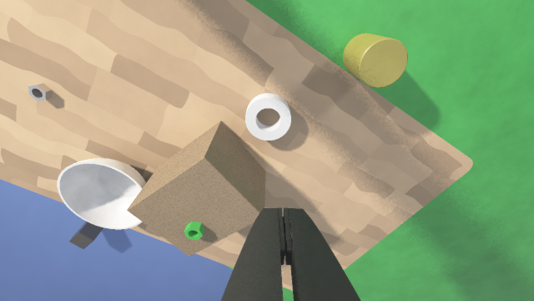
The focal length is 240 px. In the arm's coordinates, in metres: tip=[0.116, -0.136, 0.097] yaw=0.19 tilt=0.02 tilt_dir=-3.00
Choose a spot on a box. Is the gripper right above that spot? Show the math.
Box: at (203, 191)
Spot straight below the gripper: (276, 102)
Gap right in the picture ≈ -0.079 m
Gap up in the picture ≈ -0.077 m
Picture right, in the arm's axes = (cos(yaw), sin(yaw)) = (cos(0.19), sin(0.19)) = (0.982, 0.189)
Picture up, in the arm's axes = (-sin(yaw), cos(yaw)) = (-0.189, 0.982)
Move = gap right × picture right + gap up × picture up = -0.079 × (0.982, 0.189) + (-0.077) × (-0.189, 0.982) = (-0.063, -0.091) m
Target = tip + move = (0.116, -0.136) + (-0.063, -0.091) = (0.053, -0.227) m
Length of the move = √((-0.063)² + (-0.091)²) = 0.111 m
Lined up (within 0.02 m)? 0.111 ≥ 0.02, so no
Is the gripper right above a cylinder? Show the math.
Cylinder: at (375, 59)
Spot straight below the gripper: (276, 102)
Gap right in the picture ≈ 0.092 m
Gap up in the picture ≈ 0.058 m
Picture right, in the arm's axes = (cos(yaw), sin(yaw)) = (cos(0.19), sin(0.19)) = (0.982, 0.189)
Picture up, in the arm's axes = (-sin(yaw), cos(yaw)) = (-0.189, 0.982)
Move = gap right × picture right + gap up × picture up = 0.092 × (0.982, 0.189) + 0.058 × (-0.189, 0.982) = (0.079, 0.074) m
Target = tip + move = (0.116, -0.136) + (0.079, 0.074) = (0.195, -0.062) m
Length of the move = √(0.079² + 0.074²) = 0.108 m
Lined up (within 0.02 m)? 0.108 ≥ 0.02, so no
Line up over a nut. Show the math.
Nut: at (193, 233)
Spot straight below the gripper: (276, 102)
Gap right in the picture ≈ -0.097 m
Gap up in the picture ≈ -0.140 m
Picture right, in the arm's axes = (cos(yaw), sin(yaw)) = (cos(0.19), sin(0.19)) = (0.982, 0.189)
Picture up, in the arm's axes = (-sin(yaw), cos(yaw)) = (-0.189, 0.982)
Move = gap right × picture right + gap up × picture up = -0.097 × (0.982, 0.189) + (-0.140) × (-0.189, 0.982) = (-0.069, -0.156) m
Target = tip + move = (0.116, -0.136) + (-0.069, -0.156) = (0.047, -0.292) m
Length of the move = √((-0.069)² + (-0.156)²) = 0.171 m
Already lined up (within 0.02 m)? 0.171 ≥ 0.02, so no
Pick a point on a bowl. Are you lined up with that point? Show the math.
Bowl: at (101, 191)
Spot straight below the gripper: (276, 102)
Gap right in the picture ≈ -0.270 m
Gap up in the picture ≈ -0.156 m
Picture right, in the arm's axes = (cos(yaw), sin(yaw)) = (cos(0.19), sin(0.19)) = (0.982, 0.189)
Picture up, in the arm's axes = (-sin(yaw), cos(yaw)) = (-0.189, 0.982)
Move = gap right × picture right + gap up × picture up = -0.270 × (0.982, 0.189) + (-0.156) × (-0.189, 0.982) = (-0.236, -0.204) m
Target = tip + move = (0.116, -0.136) + (-0.236, -0.204) = (-0.120, -0.340) m
Length of the move = √((-0.236)² + (-0.204)²) = 0.312 m
Lined up (within 0.02 m)? 0.312 ≥ 0.02, so no
